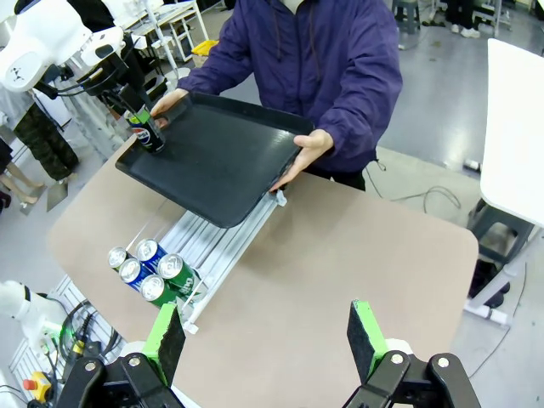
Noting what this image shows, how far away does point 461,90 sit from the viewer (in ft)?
7.174

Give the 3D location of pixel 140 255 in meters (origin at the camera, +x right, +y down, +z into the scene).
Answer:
(-0.261, 0.086, 0.570)

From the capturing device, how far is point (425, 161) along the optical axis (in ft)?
6.012

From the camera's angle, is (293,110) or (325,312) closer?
(325,312)

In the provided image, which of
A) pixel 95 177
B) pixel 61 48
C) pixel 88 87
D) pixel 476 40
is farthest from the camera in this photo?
pixel 476 40

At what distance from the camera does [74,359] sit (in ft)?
2.373

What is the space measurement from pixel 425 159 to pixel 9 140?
4.638m

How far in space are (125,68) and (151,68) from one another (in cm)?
293.6

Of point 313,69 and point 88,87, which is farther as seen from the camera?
point 313,69

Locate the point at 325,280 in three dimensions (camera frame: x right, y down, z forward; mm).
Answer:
(107, 141, 617)

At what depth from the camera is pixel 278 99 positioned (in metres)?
0.786

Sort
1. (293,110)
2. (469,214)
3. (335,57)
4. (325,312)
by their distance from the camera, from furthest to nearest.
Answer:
1. (469,214)
2. (293,110)
3. (335,57)
4. (325,312)

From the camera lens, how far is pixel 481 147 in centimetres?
181.4

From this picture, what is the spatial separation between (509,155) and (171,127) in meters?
0.941

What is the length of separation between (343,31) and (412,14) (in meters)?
2.997

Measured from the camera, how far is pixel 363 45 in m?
0.573

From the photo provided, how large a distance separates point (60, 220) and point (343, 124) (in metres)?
0.970

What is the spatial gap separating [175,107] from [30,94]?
2166mm

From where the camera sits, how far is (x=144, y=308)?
65.9 cm

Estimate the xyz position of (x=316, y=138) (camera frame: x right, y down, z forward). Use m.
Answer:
(0.075, -0.124, 0.516)

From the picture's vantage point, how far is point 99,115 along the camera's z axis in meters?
2.015

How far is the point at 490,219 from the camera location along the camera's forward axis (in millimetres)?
1167
